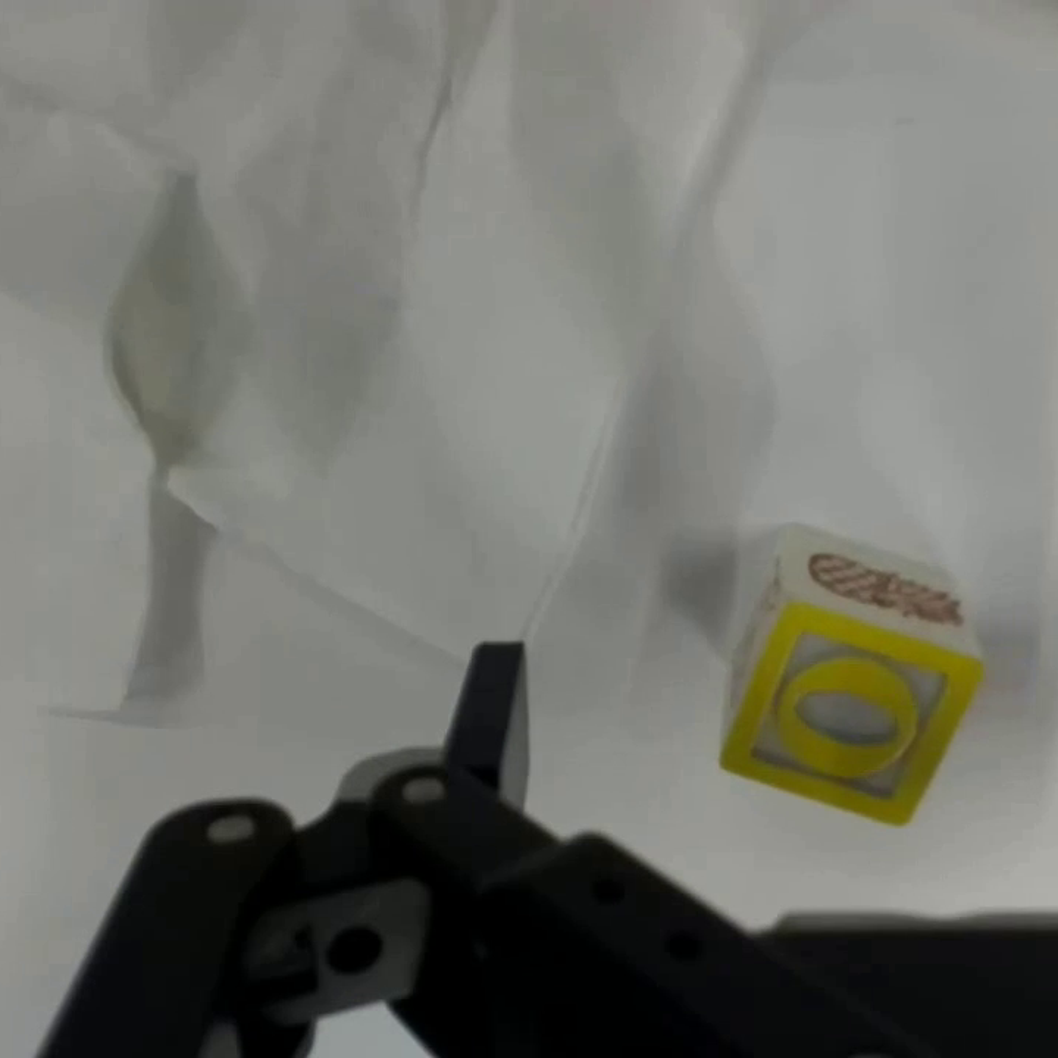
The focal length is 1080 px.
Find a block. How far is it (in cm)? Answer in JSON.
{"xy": [857, 666], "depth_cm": 15.3}
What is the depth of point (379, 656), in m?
0.20
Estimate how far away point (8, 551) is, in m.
0.19
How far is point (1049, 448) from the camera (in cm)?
16.8
